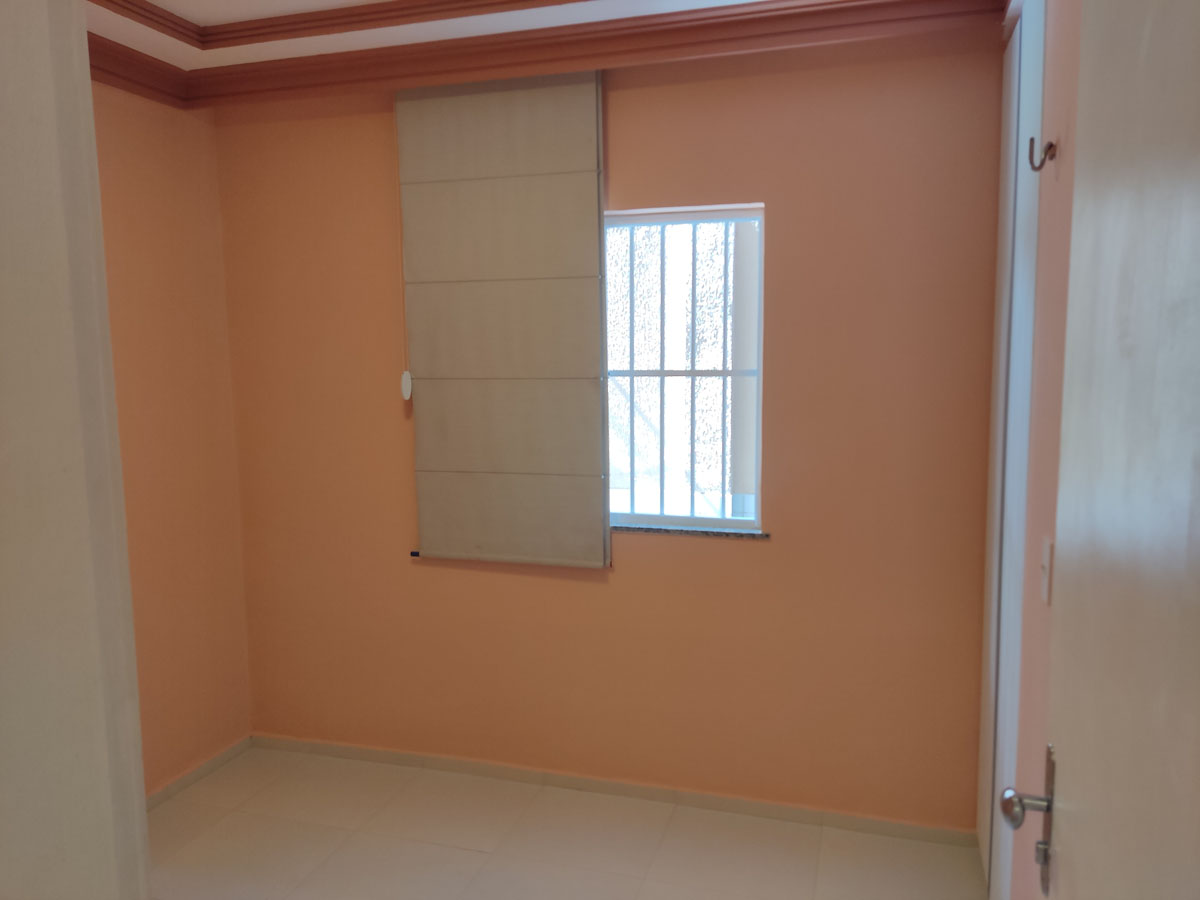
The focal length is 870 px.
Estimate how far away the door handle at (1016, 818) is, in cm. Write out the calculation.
Edges: (1052, 744), (1043, 895)
True size ≈ 17.3 cm
Size in the image = sqrt((1052 - 1043)^2 + (895 - 744)^2) = 151 px
Distance from the camera = focal length * true size / size in the image = 870 * 17.3 / 151 = 99.7 cm
